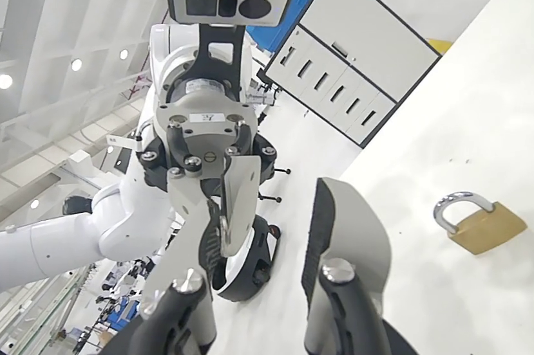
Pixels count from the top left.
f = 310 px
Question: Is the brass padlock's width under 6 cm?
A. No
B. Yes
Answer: B.

